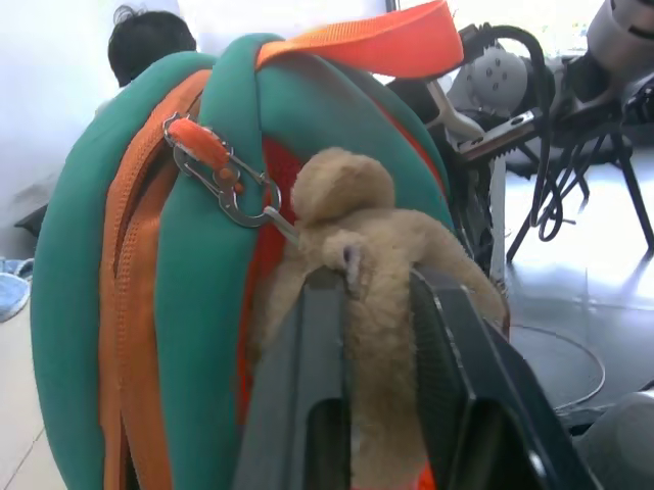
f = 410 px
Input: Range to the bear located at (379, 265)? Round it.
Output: 9 cm
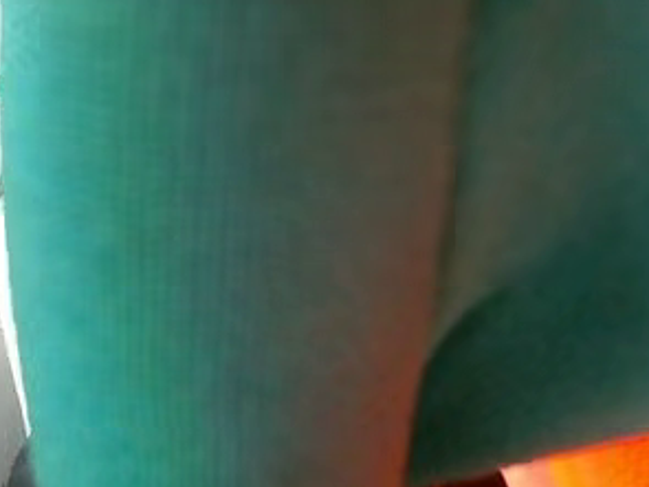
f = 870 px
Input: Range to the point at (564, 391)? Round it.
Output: 7 cm
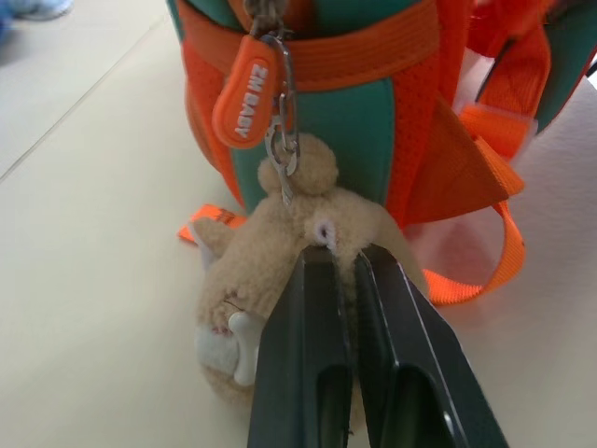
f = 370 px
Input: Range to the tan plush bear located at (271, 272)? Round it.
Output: 9 cm
